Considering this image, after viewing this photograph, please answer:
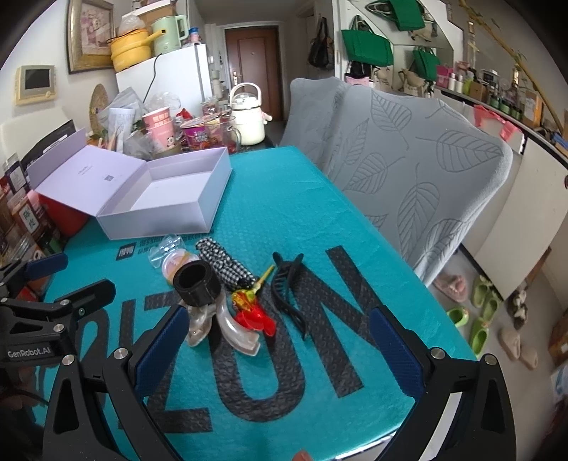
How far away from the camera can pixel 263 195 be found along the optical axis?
385 mm

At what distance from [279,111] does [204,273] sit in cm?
415.4

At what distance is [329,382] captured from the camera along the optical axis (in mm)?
162

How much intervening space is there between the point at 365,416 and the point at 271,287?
0.530 feet

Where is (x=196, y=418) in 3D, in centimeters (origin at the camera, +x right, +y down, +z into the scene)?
(-7.6, 16.1, 13.9)

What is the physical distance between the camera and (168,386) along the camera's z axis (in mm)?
161

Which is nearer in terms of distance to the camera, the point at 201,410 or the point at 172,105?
the point at 201,410

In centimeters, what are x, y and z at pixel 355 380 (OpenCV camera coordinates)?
(6.8, 12.5, 16.0)

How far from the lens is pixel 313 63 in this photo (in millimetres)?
1640

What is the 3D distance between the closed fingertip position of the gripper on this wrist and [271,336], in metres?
0.094

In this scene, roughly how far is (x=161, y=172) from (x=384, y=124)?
1.788 feet

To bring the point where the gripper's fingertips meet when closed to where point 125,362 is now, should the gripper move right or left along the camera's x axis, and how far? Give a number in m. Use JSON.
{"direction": "left", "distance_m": 0.057}

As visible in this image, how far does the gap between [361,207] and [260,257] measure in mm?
297

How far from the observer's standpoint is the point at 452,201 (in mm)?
277

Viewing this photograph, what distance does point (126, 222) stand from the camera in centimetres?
30.5

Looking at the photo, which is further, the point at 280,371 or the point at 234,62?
the point at 234,62

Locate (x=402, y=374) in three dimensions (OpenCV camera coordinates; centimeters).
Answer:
(4.9, 5.3, 6.6)

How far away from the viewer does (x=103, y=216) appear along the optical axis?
29.4 cm

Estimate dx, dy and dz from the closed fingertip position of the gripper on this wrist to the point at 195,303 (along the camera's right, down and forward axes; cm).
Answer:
(-7.9, 2.1, 5.9)

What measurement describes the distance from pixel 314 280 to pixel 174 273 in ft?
0.571

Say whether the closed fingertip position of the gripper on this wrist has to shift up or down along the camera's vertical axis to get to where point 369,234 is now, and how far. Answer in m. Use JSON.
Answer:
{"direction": "up", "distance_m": 0.047}

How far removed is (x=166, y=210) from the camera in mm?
292

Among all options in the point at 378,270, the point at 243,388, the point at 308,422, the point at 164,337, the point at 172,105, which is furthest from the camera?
the point at 172,105

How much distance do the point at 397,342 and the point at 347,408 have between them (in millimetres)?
123

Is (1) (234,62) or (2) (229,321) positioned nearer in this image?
(2) (229,321)

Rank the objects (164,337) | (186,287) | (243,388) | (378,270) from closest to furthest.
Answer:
(164,337), (243,388), (186,287), (378,270)

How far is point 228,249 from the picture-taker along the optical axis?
0.294m
